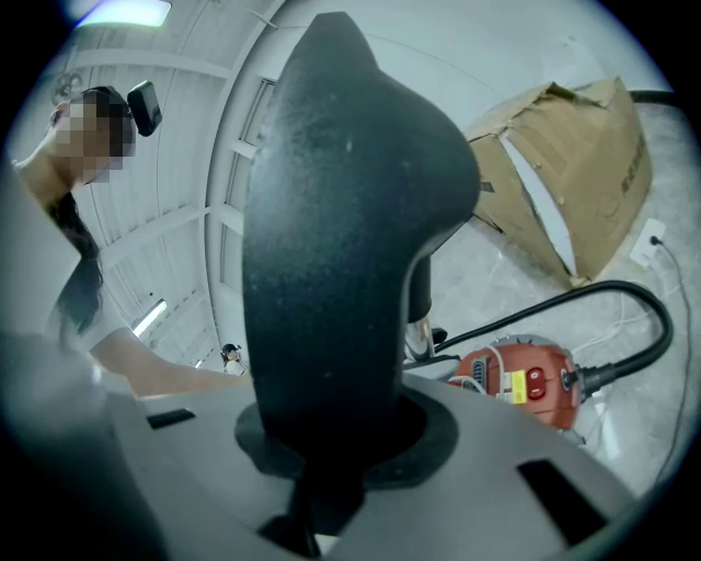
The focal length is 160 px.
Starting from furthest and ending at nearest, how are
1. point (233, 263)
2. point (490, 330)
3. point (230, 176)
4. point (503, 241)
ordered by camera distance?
point (233, 263), point (230, 176), point (503, 241), point (490, 330)

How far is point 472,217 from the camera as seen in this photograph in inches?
48.48

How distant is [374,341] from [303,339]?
2.1 centimetres

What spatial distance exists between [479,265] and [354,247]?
4.041 feet

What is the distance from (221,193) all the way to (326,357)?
2742 mm

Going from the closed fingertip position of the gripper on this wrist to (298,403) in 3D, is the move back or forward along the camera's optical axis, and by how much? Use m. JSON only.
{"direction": "back", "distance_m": 0.058}

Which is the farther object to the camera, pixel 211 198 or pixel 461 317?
pixel 211 198

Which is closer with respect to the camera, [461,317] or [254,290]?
[254,290]

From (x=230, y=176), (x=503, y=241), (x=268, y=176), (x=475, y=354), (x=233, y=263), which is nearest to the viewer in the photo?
(x=268, y=176)

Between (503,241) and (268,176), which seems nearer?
(268,176)

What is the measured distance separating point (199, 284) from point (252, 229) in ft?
13.126

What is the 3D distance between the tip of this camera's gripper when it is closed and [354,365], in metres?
0.065

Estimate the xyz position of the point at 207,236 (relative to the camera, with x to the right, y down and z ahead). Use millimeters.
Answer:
(-2356, -755, 2146)

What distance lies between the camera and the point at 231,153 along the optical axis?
57.04 inches

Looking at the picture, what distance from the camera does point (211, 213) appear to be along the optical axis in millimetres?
1877

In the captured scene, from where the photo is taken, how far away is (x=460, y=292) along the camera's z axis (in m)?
0.979

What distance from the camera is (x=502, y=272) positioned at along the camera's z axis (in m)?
0.742

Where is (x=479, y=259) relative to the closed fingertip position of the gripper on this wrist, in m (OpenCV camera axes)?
(0.877, -0.211, 0.852)

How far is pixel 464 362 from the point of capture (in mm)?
316

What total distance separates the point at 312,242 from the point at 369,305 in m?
0.024

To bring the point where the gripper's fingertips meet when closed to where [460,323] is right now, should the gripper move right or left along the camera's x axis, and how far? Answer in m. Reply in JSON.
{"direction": "right", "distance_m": 0.639}

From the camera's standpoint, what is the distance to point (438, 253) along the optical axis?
1.474 metres

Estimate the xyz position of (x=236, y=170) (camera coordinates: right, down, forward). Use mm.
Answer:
(-1479, -1433, 1619)

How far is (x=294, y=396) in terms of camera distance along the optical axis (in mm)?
48

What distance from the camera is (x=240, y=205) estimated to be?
1.909m

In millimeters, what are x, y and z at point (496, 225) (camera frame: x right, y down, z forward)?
(855, -337, 760)

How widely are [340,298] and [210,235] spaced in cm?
316.7
